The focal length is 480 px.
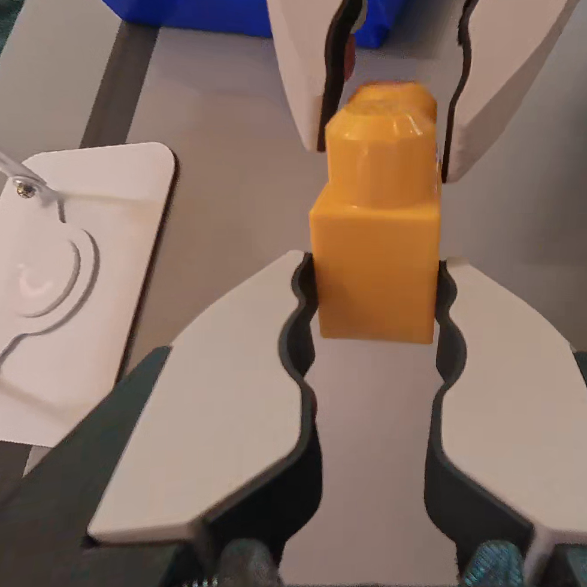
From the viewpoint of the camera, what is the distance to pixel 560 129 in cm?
26.2

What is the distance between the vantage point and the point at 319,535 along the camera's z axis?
247mm

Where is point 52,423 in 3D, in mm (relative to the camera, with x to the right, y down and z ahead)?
(-147, 84, 344)

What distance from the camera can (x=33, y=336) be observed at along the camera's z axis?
1.240ft

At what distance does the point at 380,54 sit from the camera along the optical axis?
0.339m

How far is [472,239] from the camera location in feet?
0.865

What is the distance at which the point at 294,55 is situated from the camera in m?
0.136

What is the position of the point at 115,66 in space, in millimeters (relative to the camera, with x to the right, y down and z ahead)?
(-147, -200, 462)

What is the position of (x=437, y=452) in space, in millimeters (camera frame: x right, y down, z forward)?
(23, 24, 70)

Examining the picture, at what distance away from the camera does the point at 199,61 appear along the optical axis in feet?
1.370

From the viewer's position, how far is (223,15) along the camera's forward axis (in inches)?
15.31

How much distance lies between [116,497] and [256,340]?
36 mm

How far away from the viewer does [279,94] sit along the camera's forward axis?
1.206ft
